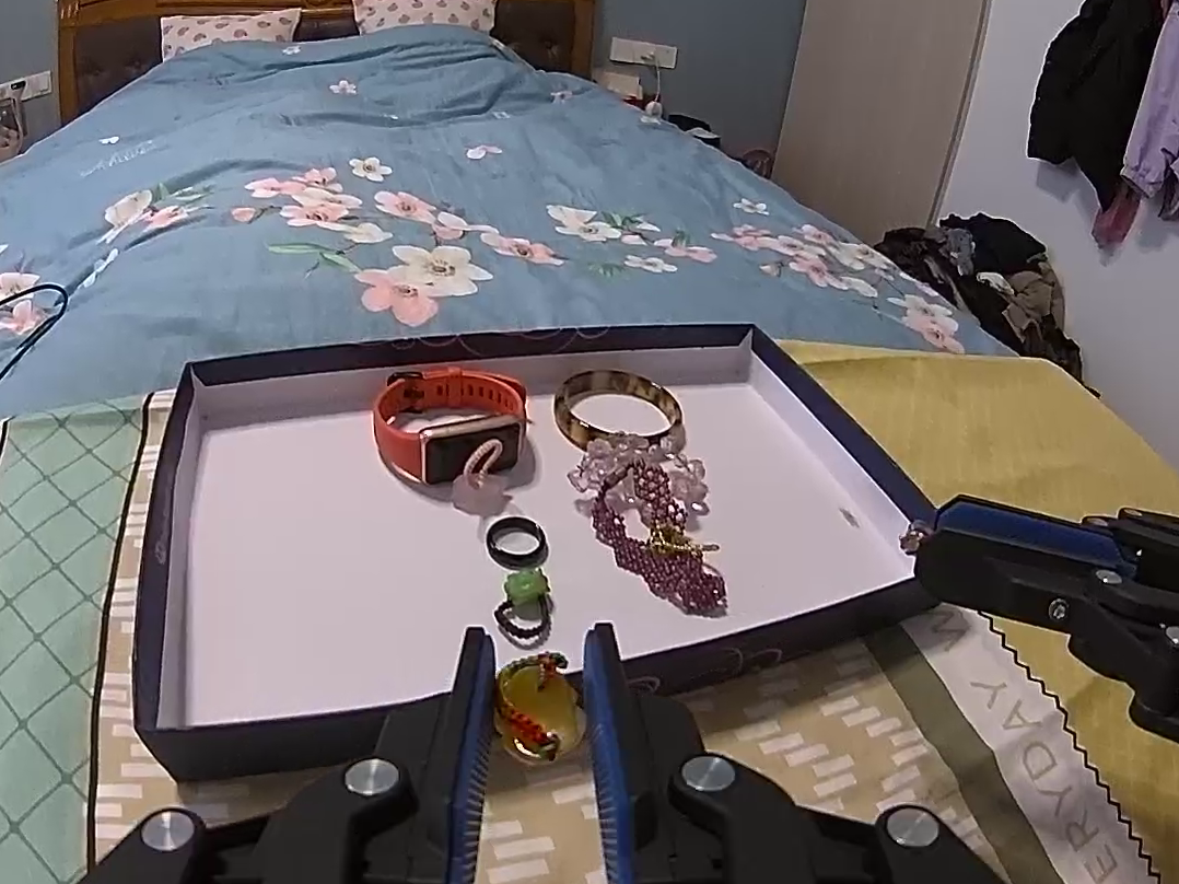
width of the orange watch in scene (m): 0.061
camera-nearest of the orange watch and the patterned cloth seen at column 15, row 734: patterned cloth
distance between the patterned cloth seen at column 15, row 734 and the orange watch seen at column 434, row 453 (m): 0.189
